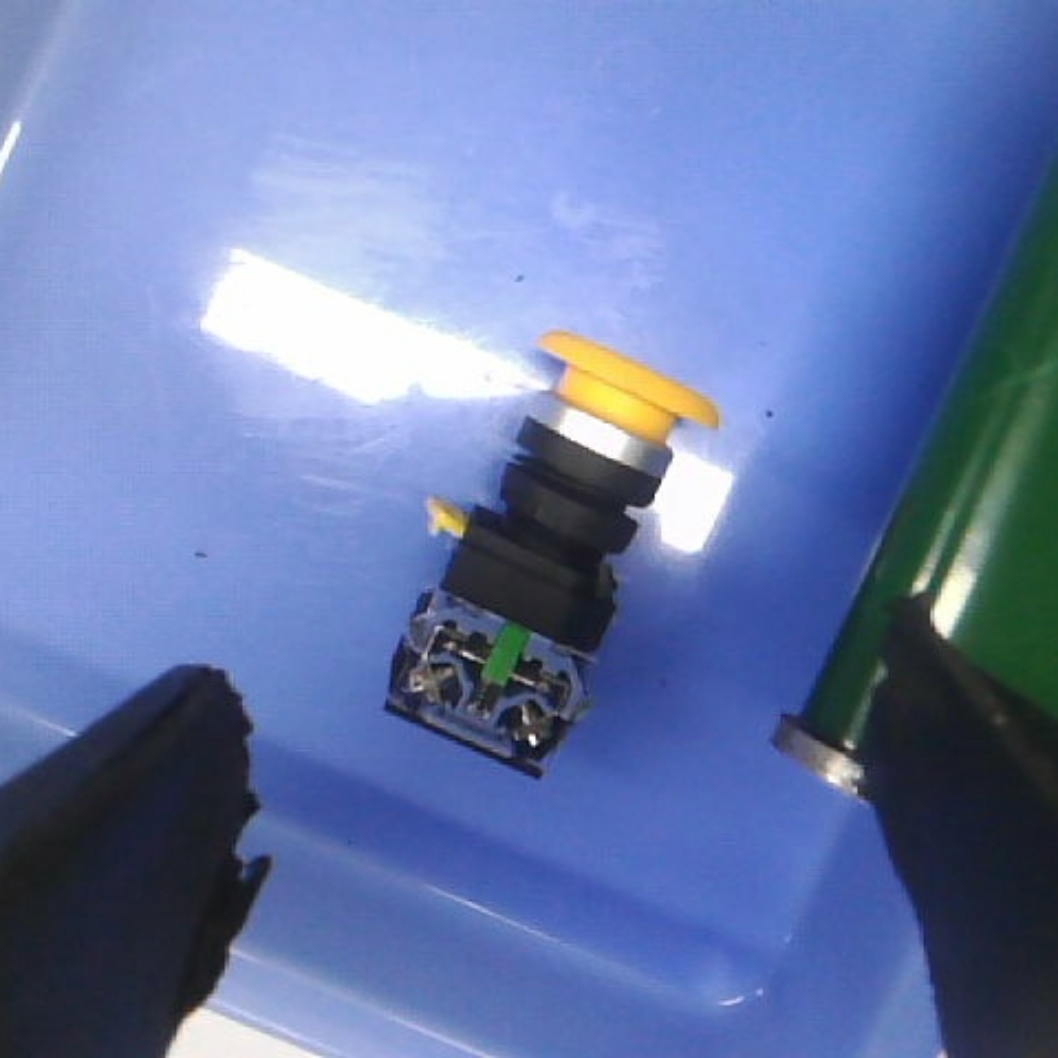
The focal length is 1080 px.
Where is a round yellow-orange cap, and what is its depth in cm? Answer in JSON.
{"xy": [607, 384], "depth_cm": 19.8}
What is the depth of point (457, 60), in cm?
22.3
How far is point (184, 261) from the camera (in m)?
0.221
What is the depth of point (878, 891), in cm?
22.2
